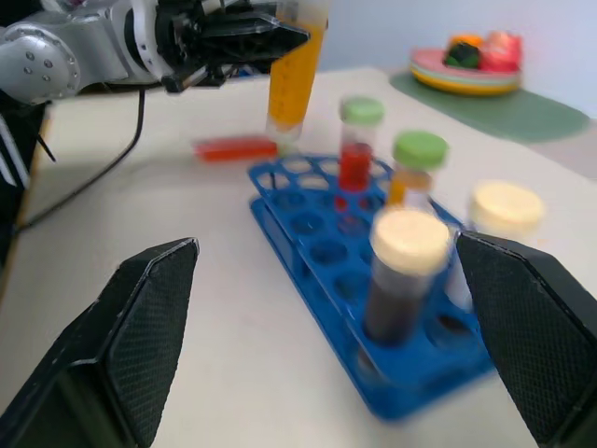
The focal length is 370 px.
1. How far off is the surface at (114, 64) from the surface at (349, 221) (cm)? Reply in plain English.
I'd say 22.3 cm.
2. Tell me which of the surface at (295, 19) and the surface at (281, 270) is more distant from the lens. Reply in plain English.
The surface at (281, 270), it's more distant.
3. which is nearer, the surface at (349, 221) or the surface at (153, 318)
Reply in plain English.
The surface at (153, 318) is nearer the lens.
